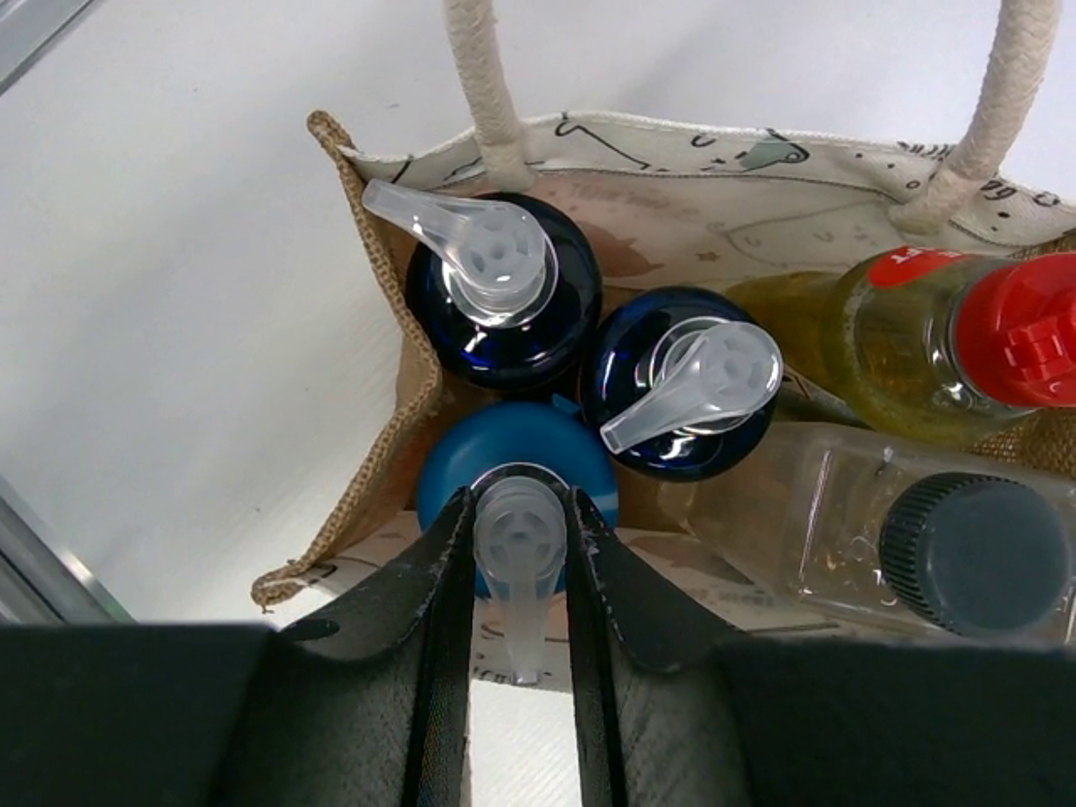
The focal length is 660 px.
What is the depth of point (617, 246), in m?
0.245
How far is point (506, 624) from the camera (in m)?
0.131
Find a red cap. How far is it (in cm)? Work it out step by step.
Location: (1017, 315)
Edge pixels: (1015, 264), (1015, 406)
Apparent span = 406 − 264 = 142 px
Actual span ≈ 2.7 cm
Depth = focal length × actual span / apparent span = 660 × 2.7 / 142 = 12.5 cm
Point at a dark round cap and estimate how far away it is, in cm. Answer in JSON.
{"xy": [972, 547], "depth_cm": 13.5}
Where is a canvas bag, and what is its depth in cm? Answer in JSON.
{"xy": [678, 202], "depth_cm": 20.3}
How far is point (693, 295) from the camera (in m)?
0.177
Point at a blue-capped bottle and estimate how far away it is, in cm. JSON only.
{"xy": [501, 273], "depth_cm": 13.8}
